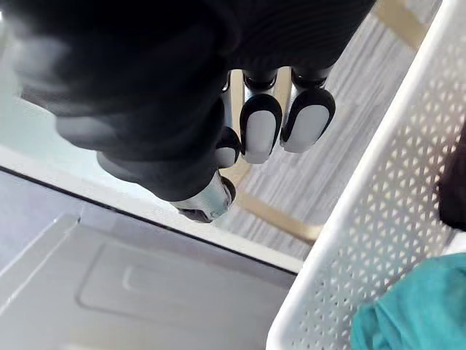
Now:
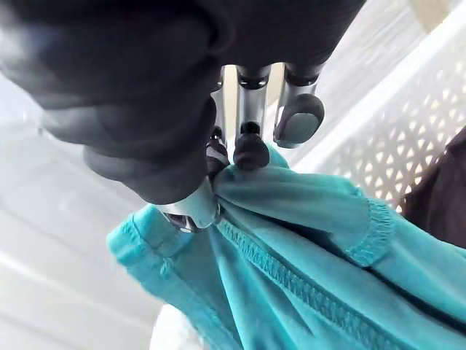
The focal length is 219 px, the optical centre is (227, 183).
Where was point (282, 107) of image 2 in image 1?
moved
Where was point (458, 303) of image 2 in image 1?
out of view
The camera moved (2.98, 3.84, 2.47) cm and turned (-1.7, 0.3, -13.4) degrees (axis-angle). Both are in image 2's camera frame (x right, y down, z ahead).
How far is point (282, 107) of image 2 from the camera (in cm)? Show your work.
Match in image 1: it moved, so can't triangulate
Depth by eye ≈ 10.9 cm
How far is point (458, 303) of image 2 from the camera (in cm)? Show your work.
Match in image 1: out of view, so can't triangulate
Depth by eye ≈ 7.4 cm
